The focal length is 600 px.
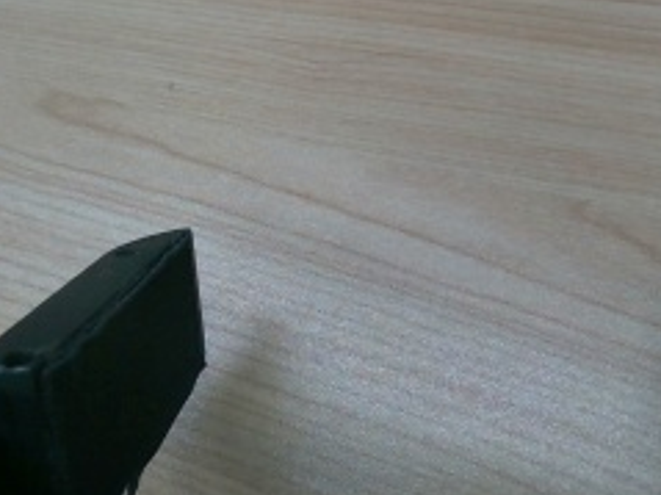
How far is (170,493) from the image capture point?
4.04 inches

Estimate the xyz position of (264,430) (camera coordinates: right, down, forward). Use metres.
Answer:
(-0.010, 0.030, 0.103)

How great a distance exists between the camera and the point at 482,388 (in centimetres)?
9.8

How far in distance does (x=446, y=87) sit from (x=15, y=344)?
3.60 inches

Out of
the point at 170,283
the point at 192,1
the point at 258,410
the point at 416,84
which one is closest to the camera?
the point at 170,283

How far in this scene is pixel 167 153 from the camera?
0.13 meters

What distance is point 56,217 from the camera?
0.422ft

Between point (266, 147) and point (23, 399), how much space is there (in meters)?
0.08

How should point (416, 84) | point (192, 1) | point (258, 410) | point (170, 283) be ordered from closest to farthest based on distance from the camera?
point (170, 283)
point (258, 410)
point (416, 84)
point (192, 1)

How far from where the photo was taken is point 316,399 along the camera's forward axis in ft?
0.34

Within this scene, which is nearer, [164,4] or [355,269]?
[355,269]

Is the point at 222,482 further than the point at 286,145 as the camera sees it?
No

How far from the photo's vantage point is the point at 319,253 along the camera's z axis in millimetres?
114

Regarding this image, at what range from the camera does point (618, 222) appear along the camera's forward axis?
104 mm

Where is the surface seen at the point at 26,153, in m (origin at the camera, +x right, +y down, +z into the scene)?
(-0.064, -0.020, 0.137)

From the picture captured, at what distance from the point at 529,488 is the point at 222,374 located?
0.177 feet

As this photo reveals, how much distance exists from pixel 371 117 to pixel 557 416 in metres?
0.07

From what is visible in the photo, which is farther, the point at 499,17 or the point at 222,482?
the point at 499,17

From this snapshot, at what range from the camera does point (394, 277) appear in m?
0.11

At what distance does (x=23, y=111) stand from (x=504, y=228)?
4.27 inches

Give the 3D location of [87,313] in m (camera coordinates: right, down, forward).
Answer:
(-0.026, 0.007, 0.069)

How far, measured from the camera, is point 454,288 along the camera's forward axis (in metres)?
0.11
